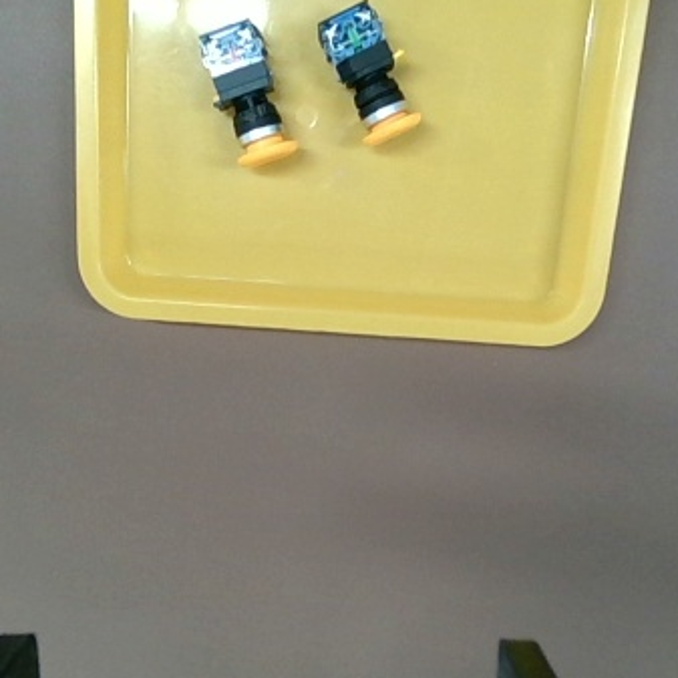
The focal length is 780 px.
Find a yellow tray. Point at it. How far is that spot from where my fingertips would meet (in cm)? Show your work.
Where the fingertips would meet: at (275, 656), depth ≈ 16.4 cm
Yellow tray: at (463, 230), depth ≈ 50.8 cm
Forward = object depth - fingertip depth = 50.8 - 16.4 = 34.4 cm
Right of the fingertips ≈ 10.0 cm
Down from the fingertips ≈ -15.3 cm
Straight-line distance = sqrt(forward^2 + right^2 + down^2) = sqrt(34.4^2 + 10.0^2 + (-15.3)^2) = 39.0 cm
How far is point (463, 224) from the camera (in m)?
0.508
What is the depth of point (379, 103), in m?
0.463
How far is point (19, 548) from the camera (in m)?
0.573
